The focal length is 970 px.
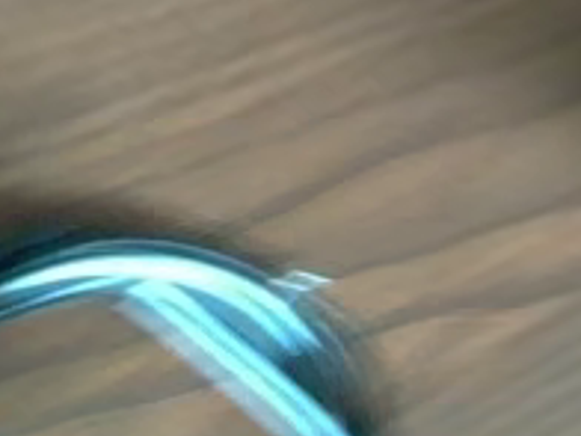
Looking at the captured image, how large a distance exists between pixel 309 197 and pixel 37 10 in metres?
0.079

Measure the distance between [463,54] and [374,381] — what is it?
9.4 centimetres

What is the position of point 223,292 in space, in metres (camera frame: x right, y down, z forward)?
(-0.015, 0.016, 0.210)

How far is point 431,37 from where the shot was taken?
27.2 centimetres

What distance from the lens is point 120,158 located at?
22.1 centimetres

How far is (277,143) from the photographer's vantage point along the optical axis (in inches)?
9.50

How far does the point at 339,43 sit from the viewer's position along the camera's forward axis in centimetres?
25.8

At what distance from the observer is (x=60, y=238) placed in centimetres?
20.1

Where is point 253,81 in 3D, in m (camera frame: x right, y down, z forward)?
(-0.010, -0.033, 0.243)

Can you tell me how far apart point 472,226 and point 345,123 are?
4.2 centimetres

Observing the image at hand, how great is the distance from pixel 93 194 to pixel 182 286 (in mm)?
30

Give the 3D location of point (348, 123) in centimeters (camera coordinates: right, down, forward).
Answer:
(1.3, -2.3, 25.2)

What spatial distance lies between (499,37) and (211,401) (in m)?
0.132

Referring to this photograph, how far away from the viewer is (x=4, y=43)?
0.215m

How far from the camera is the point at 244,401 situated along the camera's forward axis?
21.9 centimetres

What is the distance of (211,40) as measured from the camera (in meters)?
0.241

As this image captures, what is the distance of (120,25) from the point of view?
0.755 feet
